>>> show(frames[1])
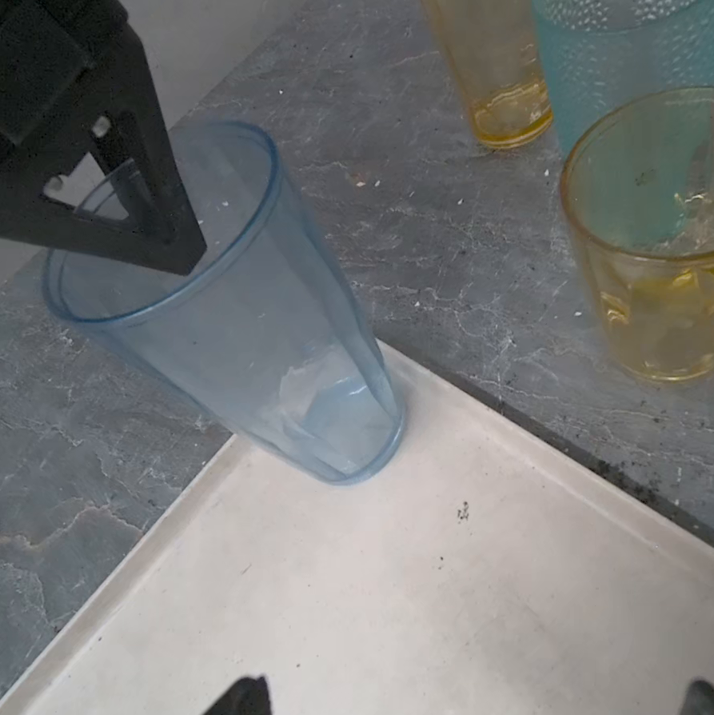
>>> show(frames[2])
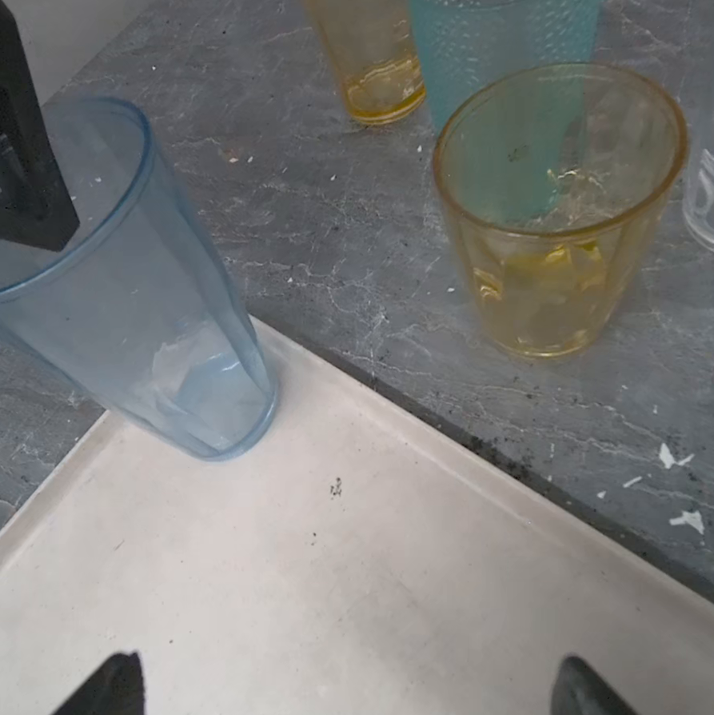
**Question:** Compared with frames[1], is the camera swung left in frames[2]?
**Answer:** No.

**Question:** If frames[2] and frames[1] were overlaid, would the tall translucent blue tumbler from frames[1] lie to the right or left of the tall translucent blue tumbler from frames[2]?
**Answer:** Right.

